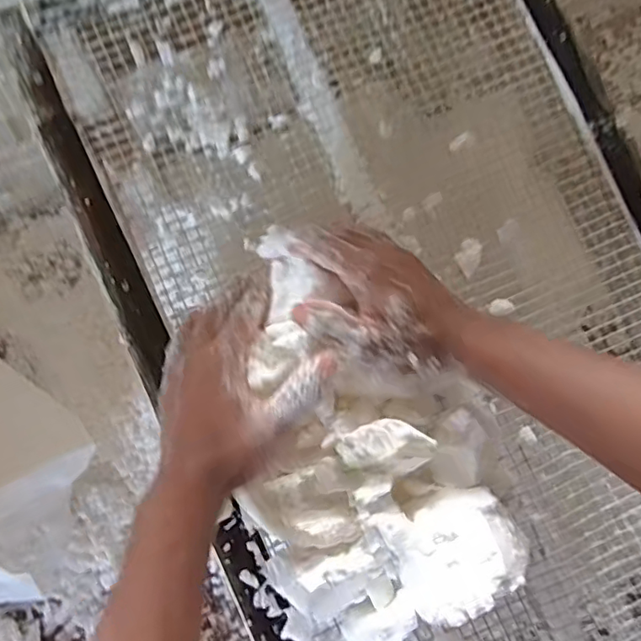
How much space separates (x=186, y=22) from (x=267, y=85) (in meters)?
0.086

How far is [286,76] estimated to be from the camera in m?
0.497

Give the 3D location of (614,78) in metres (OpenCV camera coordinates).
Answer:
(0.393, -0.318, 0.819)

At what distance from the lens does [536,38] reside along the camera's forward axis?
508mm

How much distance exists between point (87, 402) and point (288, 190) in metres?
0.368

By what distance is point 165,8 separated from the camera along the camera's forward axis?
0.505 metres

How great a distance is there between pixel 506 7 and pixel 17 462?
605mm

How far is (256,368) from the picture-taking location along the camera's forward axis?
1.248ft

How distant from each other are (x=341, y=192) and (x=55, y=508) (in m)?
0.425

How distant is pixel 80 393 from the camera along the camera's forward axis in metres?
0.682

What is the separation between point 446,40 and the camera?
0.513 metres

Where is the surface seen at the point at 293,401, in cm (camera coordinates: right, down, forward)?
(-1.6, 5.0, 34.7)

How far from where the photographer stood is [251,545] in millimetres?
413

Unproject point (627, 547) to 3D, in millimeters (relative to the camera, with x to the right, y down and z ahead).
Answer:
(236, 176, 440)

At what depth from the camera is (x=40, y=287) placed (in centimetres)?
73.6

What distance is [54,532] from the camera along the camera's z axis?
0.592 metres

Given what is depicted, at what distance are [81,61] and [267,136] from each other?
0.522ft
